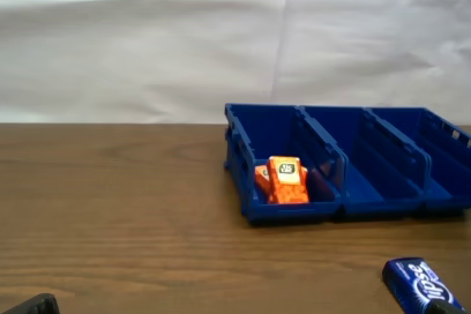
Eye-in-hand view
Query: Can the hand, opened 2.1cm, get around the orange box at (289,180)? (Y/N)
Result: N
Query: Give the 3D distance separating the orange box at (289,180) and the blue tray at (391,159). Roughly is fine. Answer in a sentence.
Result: As the crow flies, the orange box at (289,180) to the blue tray at (391,159) is 14cm.
